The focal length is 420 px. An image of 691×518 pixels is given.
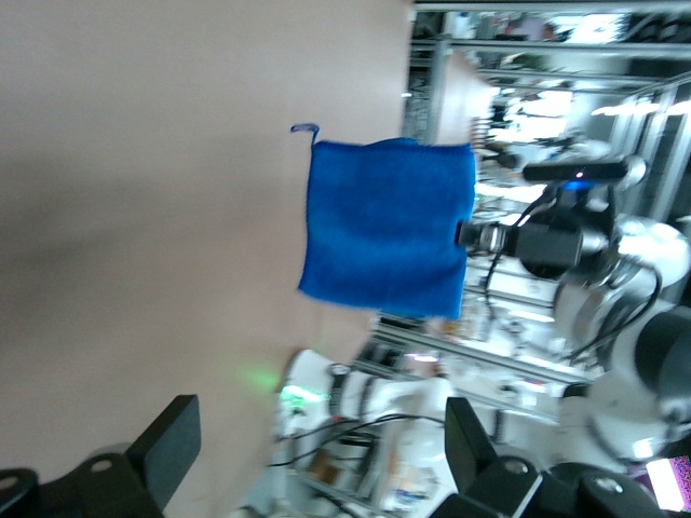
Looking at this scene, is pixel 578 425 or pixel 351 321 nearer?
pixel 578 425

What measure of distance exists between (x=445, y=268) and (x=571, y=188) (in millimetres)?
175

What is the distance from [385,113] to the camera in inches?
51.03

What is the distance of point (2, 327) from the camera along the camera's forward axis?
399 mm

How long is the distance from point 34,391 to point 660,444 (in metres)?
0.805

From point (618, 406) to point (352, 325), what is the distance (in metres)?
0.864

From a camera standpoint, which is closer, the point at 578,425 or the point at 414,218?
the point at 414,218

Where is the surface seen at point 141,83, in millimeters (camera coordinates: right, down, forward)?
(-242, -211, 486)

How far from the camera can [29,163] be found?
0.393 m

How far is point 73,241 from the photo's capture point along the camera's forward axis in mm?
449

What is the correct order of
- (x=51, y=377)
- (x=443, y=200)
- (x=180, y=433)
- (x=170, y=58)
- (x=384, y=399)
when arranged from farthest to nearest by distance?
(x=384, y=399), (x=170, y=58), (x=51, y=377), (x=443, y=200), (x=180, y=433)

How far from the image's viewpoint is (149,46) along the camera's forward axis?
48.6 centimetres

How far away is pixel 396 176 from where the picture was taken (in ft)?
1.316

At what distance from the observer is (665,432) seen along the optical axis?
1.908 feet

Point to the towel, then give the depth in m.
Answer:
[389, 227], 0.405 m

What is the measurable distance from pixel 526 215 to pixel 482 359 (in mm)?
1379

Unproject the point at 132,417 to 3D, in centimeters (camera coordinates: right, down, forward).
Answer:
(-30.0, 21.2, 57.4)

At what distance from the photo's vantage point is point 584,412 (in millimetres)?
702
